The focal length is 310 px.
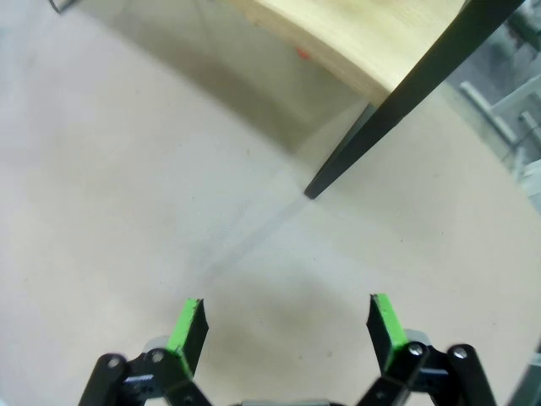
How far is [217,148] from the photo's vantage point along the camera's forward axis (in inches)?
10.83

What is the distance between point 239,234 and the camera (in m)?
0.27

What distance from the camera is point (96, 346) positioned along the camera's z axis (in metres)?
0.23

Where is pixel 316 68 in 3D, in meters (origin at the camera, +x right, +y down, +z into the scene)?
(0.050, -0.158, 0.304)

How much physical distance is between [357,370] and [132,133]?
12.43 inches

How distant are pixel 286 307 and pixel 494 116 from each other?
1.64m

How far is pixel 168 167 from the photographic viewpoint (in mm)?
267

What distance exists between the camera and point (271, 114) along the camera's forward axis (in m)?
0.29

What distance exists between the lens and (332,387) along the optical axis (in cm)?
25.1

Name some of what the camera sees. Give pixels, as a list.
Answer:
- red scrap (302, 53)

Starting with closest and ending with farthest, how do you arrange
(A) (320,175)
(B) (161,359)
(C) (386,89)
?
1. (B) (161,359)
2. (C) (386,89)
3. (A) (320,175)

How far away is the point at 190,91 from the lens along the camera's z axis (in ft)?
0.93

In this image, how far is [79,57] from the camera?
0.898 feet

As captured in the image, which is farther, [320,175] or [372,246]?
[372,246]

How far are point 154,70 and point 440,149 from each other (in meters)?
0.33

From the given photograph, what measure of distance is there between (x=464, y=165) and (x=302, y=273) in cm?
23.4

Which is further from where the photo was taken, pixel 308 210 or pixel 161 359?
pixel 308 210

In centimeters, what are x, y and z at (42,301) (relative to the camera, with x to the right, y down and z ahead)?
(-22.3, 8.7, 22.9)
